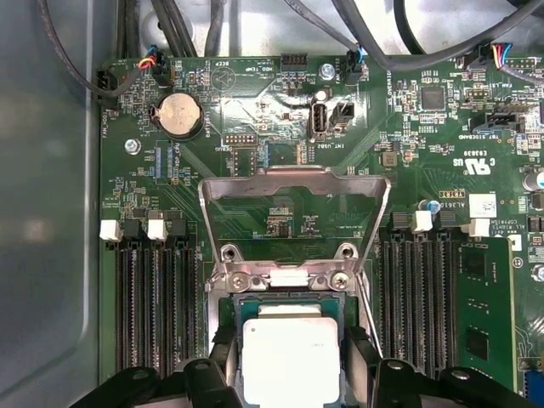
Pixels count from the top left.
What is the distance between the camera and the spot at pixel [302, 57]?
16 centimetres.
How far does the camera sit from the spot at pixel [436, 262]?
16 centimetres.
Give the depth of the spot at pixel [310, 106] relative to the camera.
16 centimetres.
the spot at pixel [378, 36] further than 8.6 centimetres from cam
Yes.
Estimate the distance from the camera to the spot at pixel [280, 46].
18 centimetres.
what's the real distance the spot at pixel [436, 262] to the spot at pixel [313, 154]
8 centimetres.
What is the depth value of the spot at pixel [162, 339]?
16 centimetres.
